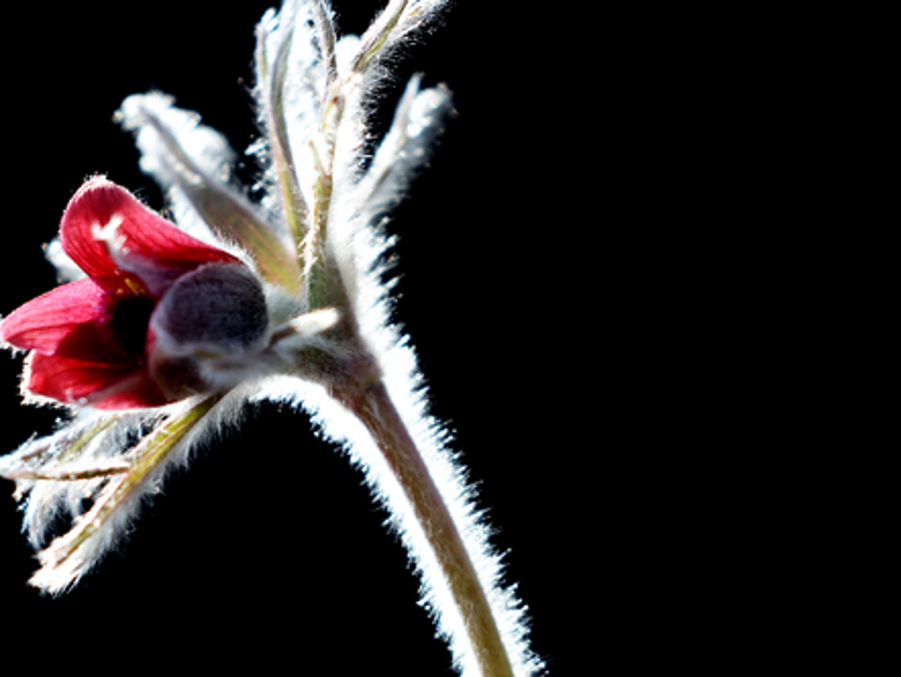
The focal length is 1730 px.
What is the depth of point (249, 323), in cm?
19.2
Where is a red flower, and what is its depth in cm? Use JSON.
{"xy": [135, 310], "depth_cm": 19.9}
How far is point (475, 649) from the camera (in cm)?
18.8
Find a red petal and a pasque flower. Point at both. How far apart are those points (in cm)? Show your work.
Red petal: pixel (129, 239), depth ≈ 19.4 cm
Pasque flower: pixel (321, 357), depth ≈ 19.6 cm
Offset across the image ≈ 2.5 cm
Depth offset = 19.6 − 19.4 = 0.2 cm
Straight-line distance = √(offset across the image² + depth offset²) = √(2.5² + 0.2²) = 2.5 cm
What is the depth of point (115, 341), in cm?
19.9
